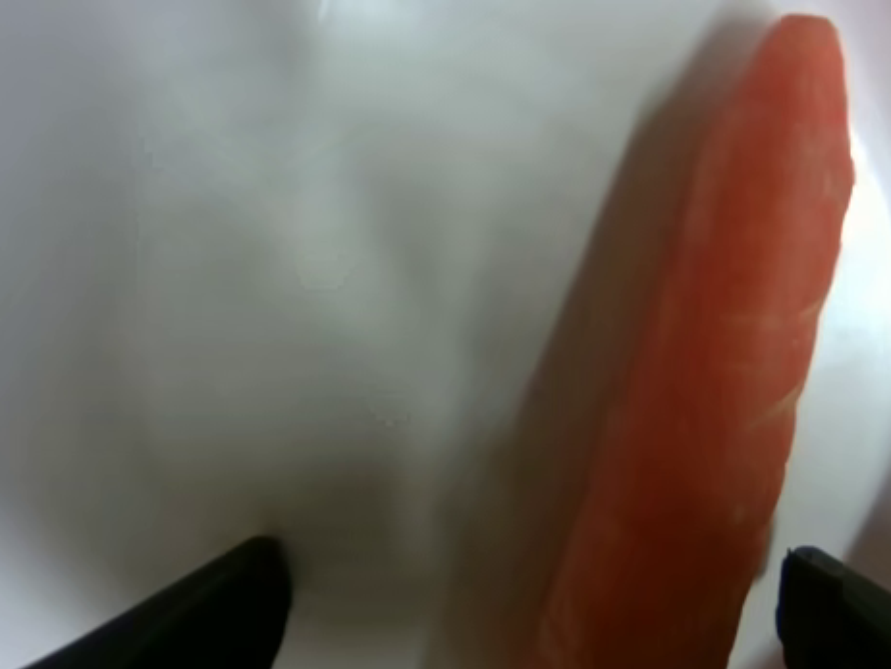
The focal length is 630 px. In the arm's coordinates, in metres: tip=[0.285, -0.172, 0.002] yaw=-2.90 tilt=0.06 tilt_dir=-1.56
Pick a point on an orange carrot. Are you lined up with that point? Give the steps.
Orange carrot: pixel (664, 548)
Spot straight below the gripper: (529, 552)
Error right in the image ≈ 0.017 m
Error up in the image ≈ 0.013 m
Image right, in the arm's axes = (cos(yaw), sin(yaw)) = (cos(-2.90), sin(-2.90)) = (-0.971, -0.239)
Image up, in the arm's axes = (-sin(yaw), cos(yaw)) = (0.239, -0.971)
Move = error right · image right + error up · image up = 0.017 · (-0.971, -0.239) + 0.013 · (0.239, -0.971) = (-0.013, -0.017) m
Goal = tip + move = (0.285, -0.172) + (-0.013, -0.017) = (0.272, -0.189) m
Length of the move = √((-0.013)² + (-0.017)²) = 0.021 m
Lined up (within 0.02 m)? 0.021 ≥ 0.02, so no
